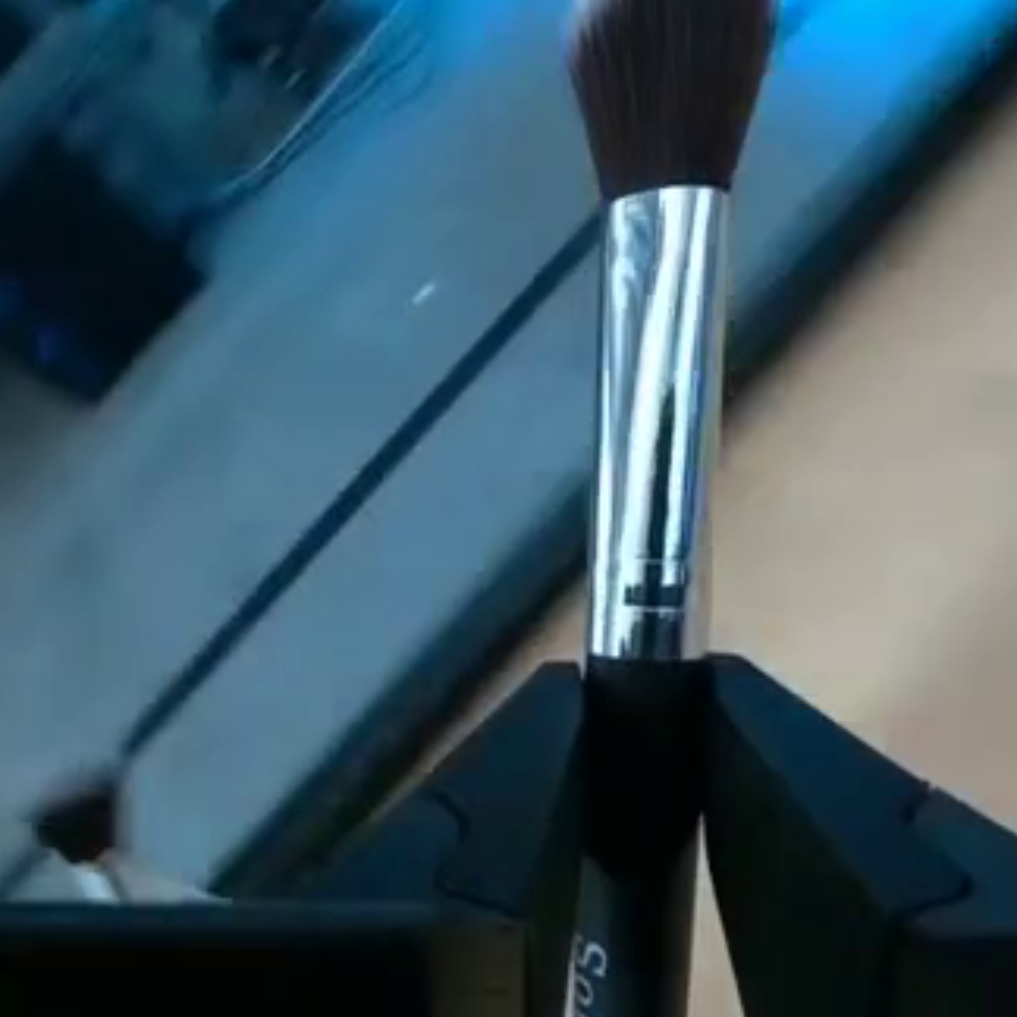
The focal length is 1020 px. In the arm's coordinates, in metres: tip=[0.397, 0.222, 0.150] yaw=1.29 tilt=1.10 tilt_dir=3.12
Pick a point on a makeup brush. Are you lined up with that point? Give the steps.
Makeup brush: at (651, 315)
Spot straight below the gripper: (637, 720)
Error right in the picture ~ 0.016 m
Error up in the picture ~ 0.022 m
Picture right, in the arm's axes = (cos(yaw), sin(yaw)) = (cos(1.29), sin(1.29)) = (0.277, 0.961)
Picture up, in the arm's axes = (-sin(yaw), cos(yaw)) = (-0.961, 0.277)
Move = error right * picture right + error up * picture up = 0.016 * (0.277, 0.961) + 0.022 * (-0.961, 0.277) = (-0.017, 0.021) m
New position = tip + move = (0.397, 0.222) + (-0.017, 0.021) = (0.380, 0.243) m
Length of the move = sqrt((-0.017)**2 + 0.021**2) = 0.027 m
Lined up (within 0.02 m)? 0.027 >= 0.02, so no
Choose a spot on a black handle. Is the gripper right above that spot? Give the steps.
Black handle: at (635, 751)
Spot straight below the gripper: (637, 720)
Error right in the picture ~ 0.004 m
Error up in the picture ~ -0.009 m
Picture right, in the arm's axes = (cos(yaw), sin(yaw)) = (cos(1.29), sin(1.29)) = (0.277, 0.961)
Picture up, in the arm's axes = (-sin(yaw), cos(yaw)) = (-0.961, 0.277)
Move = error right * picture right + error up * picture up = 0.004 * (0.277, 0.961) + (-0.009) * (-0.961, 0.277) = (0.010, 0.001) m
New position = tip + move = (0.397, 0.222) + (0.010, 0.001) = (0.407, 0.223) m
Length of the move = sqrt(0.010**2 + 0.001**2) = 0.010 m
Lined up (within 0.02 m)? 0.010 < 0.02, so yes
